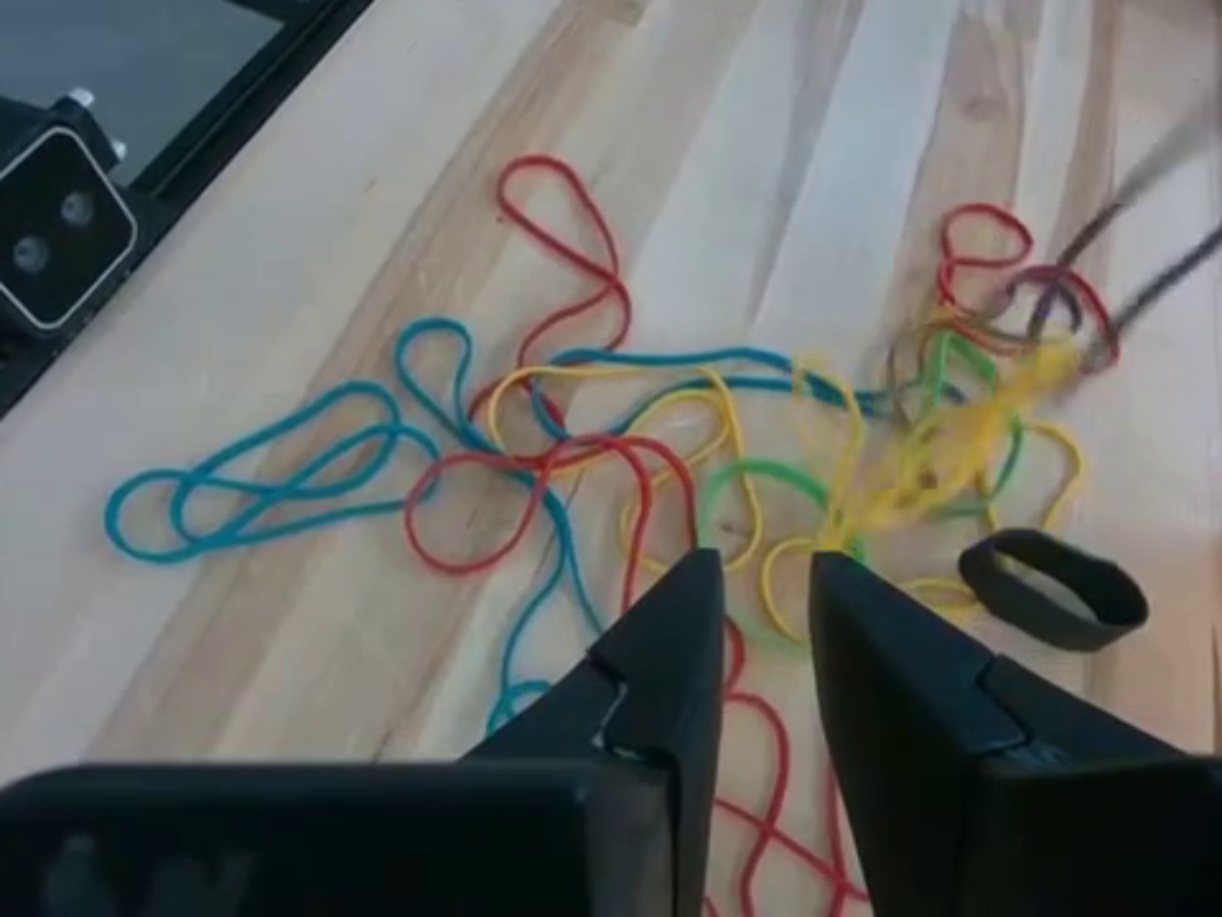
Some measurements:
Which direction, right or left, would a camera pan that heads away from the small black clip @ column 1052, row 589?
left
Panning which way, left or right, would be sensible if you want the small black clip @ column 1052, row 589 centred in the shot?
right
